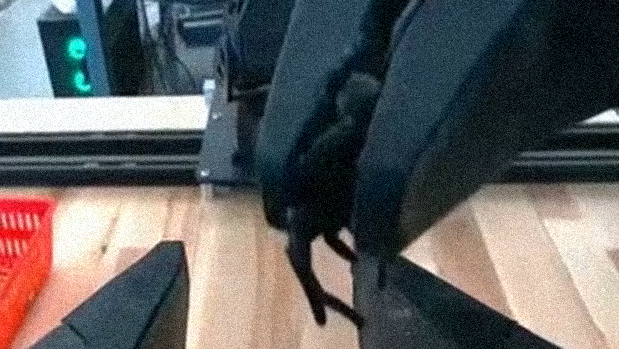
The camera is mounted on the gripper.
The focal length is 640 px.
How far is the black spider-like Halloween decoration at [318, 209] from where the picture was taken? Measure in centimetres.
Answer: 6.4 cm
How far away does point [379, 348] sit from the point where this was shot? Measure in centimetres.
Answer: 9.4 cm
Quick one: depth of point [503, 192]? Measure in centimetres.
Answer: 59.7 cm
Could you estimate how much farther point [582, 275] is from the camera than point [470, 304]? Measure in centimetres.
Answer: 42.2 cm
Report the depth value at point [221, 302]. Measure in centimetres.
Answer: 47.5 cm
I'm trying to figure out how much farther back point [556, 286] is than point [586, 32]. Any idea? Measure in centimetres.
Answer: 39.6 cm
